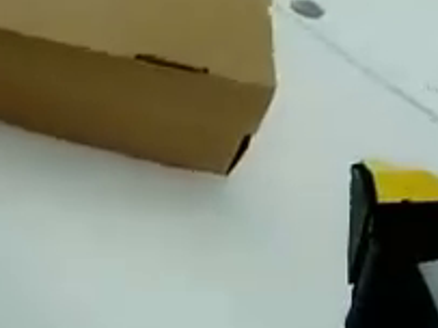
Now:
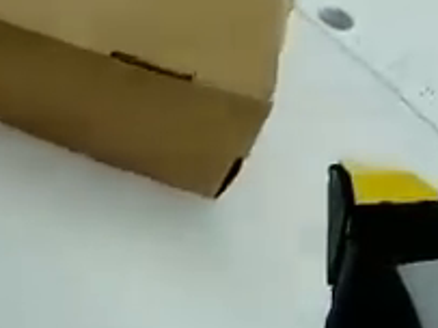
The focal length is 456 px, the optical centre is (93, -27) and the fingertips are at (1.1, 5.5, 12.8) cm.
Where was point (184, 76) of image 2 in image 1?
[200, 70]
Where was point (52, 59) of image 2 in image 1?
[68, 66]
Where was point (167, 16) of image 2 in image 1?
[171, 20]
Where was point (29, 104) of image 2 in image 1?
[44, 109]
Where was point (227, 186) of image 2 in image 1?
[237, 162]
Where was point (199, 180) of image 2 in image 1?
[210, 160]
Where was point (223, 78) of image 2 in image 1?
[230, 70]
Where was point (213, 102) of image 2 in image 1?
[222, 91]
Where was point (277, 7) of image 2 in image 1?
[263, 5]
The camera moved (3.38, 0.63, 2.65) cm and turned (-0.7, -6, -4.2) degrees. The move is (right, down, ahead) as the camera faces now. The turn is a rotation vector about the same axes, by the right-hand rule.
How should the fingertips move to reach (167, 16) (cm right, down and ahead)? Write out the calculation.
In image 1: (171, 20)
Lens distortion: small
Without the rotation = (171, 20) rotated by (0.7, 6, 4.2) degrees = (217, 23)
Disparity in x = 217 - 167 = 50 px
Pixels from centre = 217 - 93 = 124 px
Depth = (focal length * move right - pixels from centre * move ahead) / disparity = (456 * 3.38 - 124 * 2.65) / 50 = (1541.28 - 328.6) / 50 = 1212.68 / 50 = 24.3 cm
Right of the camera = (x - centre x) * depth / focal length = (167 - 93) * 24.3 / 456 = 3.9 cm
Down from the camera = (y - centre y) * depth / focal length = (16 - (-27)) * 24.3 / 456 = 2.3 cm
From the fingertips = (right, down, depth) - fingertips = (3.9, 2.3, 24.3) - (1.1, 5.5, 12.8) = (2.8, -3.2, 11.5) cm
Would the fingertips close on that exact spot? no
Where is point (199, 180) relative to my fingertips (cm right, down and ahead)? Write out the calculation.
In image 1: (210, 160)
Lens distortion: large, but it mostly cancels out here
Without the rotation = (210, 160) rotated by (0.7, 6, 4.2) degrees = (247, 169)
Disparity in x = 247 - 199 = 48 px
Pixels from centre = 247 - 93 = 154 px
Depth = (focal length * move right - pixels from centre * move ahead) / disparity = (456 * 3.38 - 154 * 2.65) / 48 = (1541.28 - 408.1) / 48 = 1133.18 / 48 = 23.6 cm
Right of the camera ≈ 6.0 cm
Down from the camera ≈ 11.7 cm
From the fingertips = (right, down, depth) - fingertips = (6.0, 11.7, 23.6) - (1.1, 5.5, 12.8) = (4.9, 6.2, 10.8) cm
Would the fingertips close on that exact spot? no
